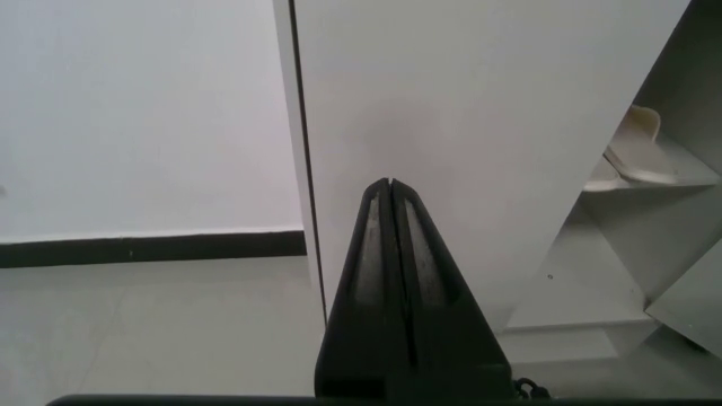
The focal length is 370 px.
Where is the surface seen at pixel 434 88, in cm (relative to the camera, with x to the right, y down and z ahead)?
(5.8, -9.0, 27.8)

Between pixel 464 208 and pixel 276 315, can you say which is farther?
pixel 276 315

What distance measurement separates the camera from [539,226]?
1.290ft

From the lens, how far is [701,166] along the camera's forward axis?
49.6 centimetres

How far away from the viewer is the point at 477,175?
13.38 inches

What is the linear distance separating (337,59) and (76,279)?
0.849m

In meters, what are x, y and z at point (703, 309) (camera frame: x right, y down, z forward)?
(0.495, 0.147, 0.524)

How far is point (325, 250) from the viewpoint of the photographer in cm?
39.8

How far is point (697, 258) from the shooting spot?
1.710 feet

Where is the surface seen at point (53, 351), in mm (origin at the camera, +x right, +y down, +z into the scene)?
(-578, 274, 699)

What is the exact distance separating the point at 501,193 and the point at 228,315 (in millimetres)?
609

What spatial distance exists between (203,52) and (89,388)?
0.591m

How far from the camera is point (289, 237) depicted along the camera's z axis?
80.8 centimetres

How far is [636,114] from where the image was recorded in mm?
521

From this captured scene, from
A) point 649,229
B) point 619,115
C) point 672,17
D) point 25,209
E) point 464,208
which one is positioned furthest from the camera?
point 25,209

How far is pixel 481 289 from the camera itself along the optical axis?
0.469 metres

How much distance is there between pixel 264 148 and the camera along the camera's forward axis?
0.663m

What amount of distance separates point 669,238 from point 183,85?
79.6cm

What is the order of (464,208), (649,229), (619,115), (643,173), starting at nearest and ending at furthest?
1. (619,115)
2. (464,208)
3. (643,173)
4. (649,229)

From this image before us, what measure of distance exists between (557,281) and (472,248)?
12.92 inches

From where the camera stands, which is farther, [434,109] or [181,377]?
[181,377]

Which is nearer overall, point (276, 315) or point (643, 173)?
point (643, 173)

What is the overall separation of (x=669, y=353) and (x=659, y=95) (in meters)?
0.505
